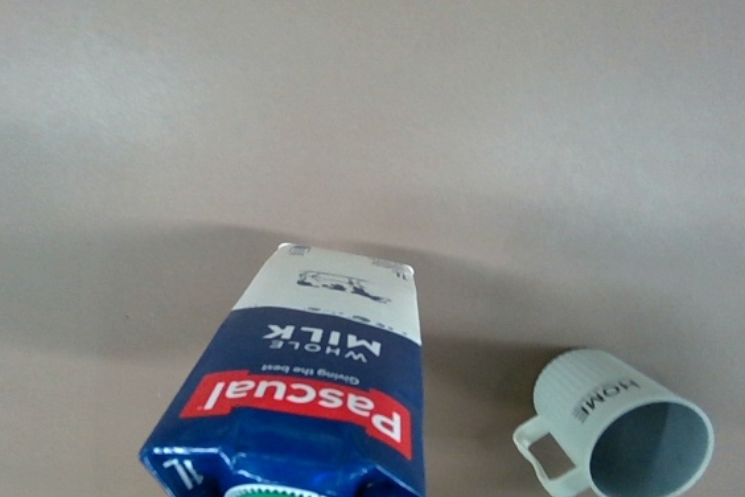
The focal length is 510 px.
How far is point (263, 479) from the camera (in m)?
0.113
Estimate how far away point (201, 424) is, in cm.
12.1
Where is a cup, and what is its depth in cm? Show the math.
Pixel: (655, 432)
Edge pixels: (581, 493), (647, 379)
Apparent span = sqrt((647 - 581)^2 + (493 - 379)^2) = 132 px
Physical span: about 8.9 cm
Depth = focal length * physical span / apparent span = 510 * 8.9 / 132 = 34.4 cm
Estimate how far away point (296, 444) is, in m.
0.115
